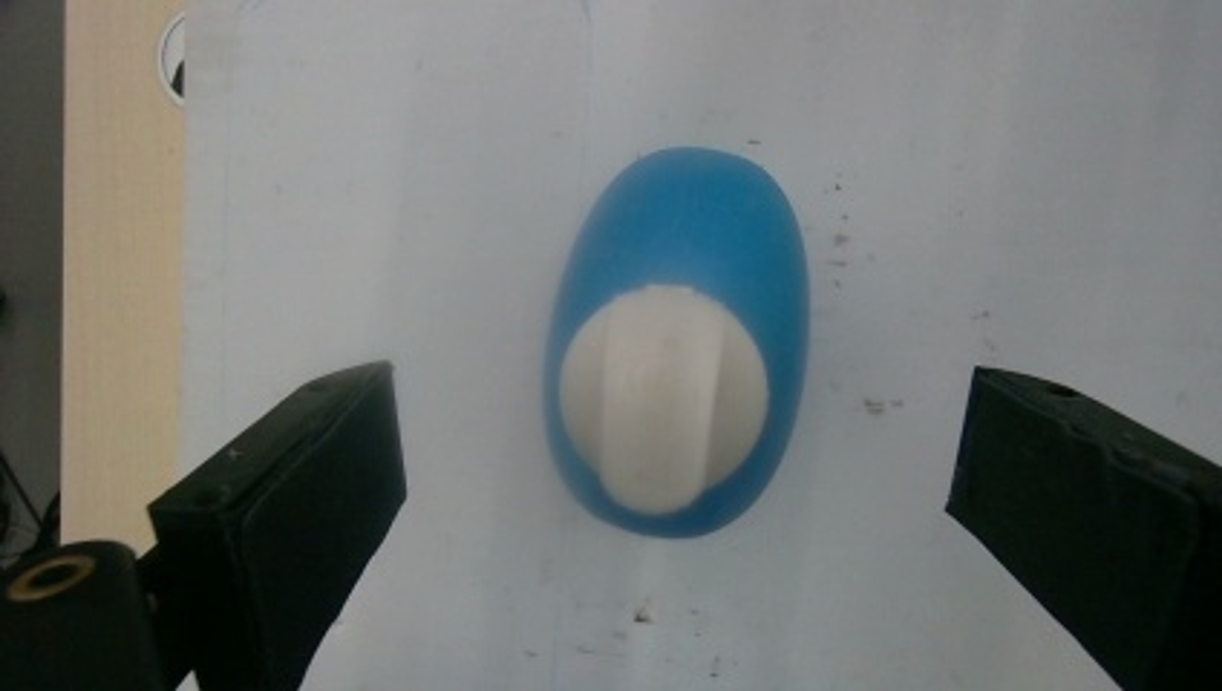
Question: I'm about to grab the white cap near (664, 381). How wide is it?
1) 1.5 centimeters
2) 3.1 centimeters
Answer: 2)

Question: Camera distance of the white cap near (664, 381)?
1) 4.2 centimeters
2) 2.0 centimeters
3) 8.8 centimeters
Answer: 3)

